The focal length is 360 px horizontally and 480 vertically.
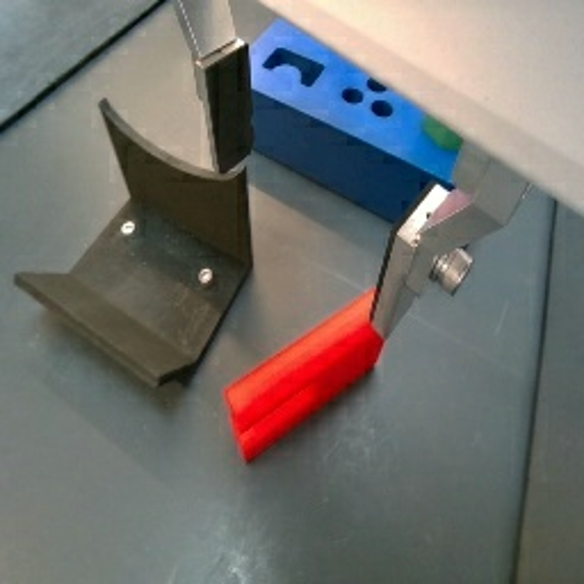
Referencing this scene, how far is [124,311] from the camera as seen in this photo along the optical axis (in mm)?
254

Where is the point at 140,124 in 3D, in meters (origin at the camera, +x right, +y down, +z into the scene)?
(-0.147, -0.128, 0.360)

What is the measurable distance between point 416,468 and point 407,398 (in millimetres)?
34

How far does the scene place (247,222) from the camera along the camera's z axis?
0.249 meters

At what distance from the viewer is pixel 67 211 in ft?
1.003

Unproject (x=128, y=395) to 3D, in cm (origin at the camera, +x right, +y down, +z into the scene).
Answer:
(-10.3, 5.1, 23.4)

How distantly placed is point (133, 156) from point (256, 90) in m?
0.110

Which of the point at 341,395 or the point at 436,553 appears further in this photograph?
the point at 341,395

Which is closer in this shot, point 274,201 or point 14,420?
point 14,420

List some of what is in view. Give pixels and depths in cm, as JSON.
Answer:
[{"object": "fixture", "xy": [149, 252], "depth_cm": 27.8}]

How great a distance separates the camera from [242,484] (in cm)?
21.1

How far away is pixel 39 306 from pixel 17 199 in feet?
0.328

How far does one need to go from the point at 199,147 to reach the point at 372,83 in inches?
6.61

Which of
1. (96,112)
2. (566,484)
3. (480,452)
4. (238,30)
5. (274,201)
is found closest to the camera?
(566,484)

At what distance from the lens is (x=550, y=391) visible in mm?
224

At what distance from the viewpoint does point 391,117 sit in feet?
0.941

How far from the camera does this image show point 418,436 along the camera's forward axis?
0.225 metres

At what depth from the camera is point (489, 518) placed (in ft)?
0.670
